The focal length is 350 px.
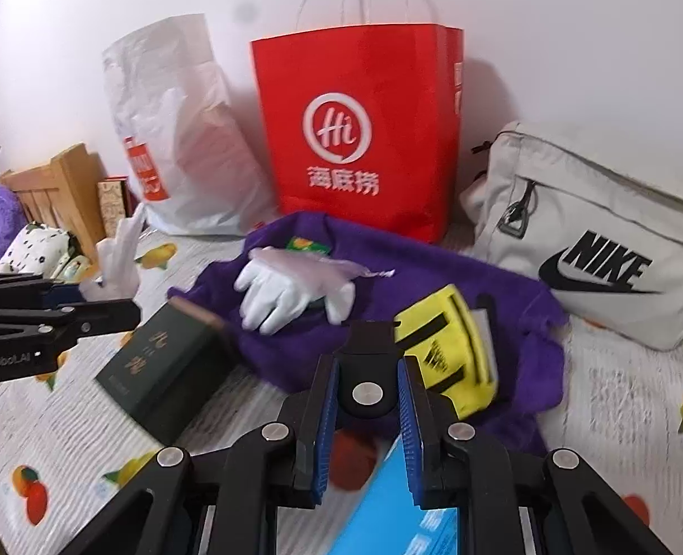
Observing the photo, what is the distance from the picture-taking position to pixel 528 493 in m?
0.06

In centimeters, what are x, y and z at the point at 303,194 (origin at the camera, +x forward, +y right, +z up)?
(44.9, -5.2, 11.0)

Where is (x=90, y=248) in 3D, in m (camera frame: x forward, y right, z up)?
(0.855, -0.777, 0.090)

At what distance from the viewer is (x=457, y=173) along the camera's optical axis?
44.2cm

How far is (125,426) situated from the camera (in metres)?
0.27

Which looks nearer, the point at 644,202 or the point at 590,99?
the point at 644,202

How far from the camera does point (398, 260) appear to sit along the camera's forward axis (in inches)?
15.74

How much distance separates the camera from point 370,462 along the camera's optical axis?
9.31 inches

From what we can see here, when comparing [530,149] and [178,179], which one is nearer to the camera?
[530,149]

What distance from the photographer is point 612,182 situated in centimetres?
25.4

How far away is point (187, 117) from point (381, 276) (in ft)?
1.03

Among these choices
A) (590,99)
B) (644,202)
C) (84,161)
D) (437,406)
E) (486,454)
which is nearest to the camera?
(486,454)

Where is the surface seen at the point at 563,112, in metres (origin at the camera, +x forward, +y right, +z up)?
(0.342, 0.284, 0.218)

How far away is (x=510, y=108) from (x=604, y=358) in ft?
1.07

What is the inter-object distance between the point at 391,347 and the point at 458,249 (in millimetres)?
337

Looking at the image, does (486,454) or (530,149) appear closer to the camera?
(486,454)

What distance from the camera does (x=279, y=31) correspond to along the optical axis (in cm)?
42.0

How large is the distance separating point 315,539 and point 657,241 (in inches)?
15.78

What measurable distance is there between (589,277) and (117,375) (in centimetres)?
44.9

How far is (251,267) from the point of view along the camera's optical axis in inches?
14.40

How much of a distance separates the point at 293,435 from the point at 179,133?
41.0 centimetres

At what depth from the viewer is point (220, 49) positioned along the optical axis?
46.5cm

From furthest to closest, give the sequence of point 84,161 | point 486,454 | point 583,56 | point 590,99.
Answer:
point 84,161
point 590,99
point 583,56
point 486,454
